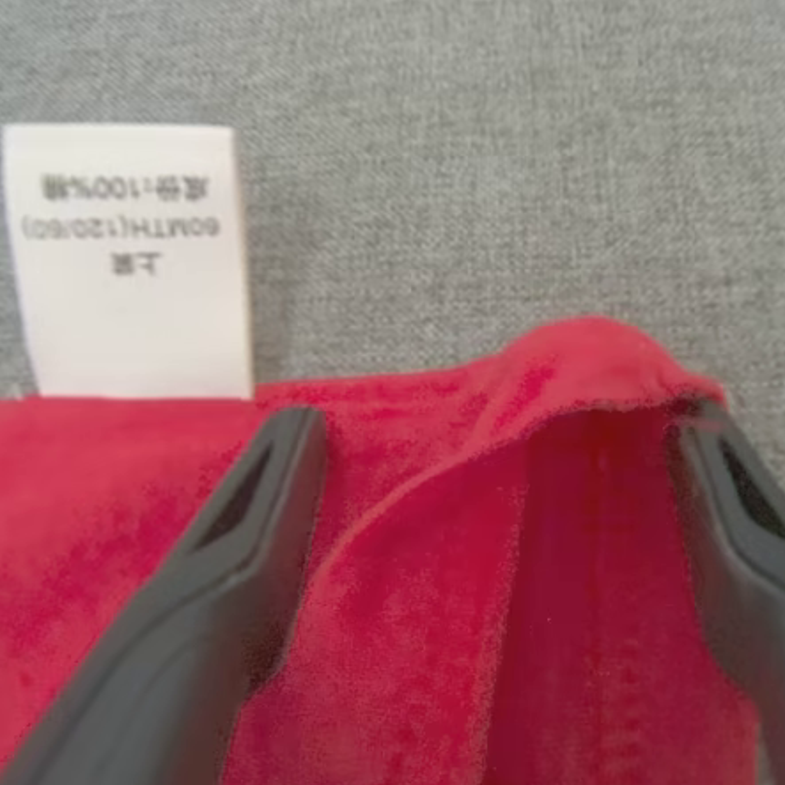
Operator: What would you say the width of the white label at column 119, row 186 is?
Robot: Approx. 27 mm
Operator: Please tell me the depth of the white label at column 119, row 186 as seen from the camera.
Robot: Approx. 100 mm
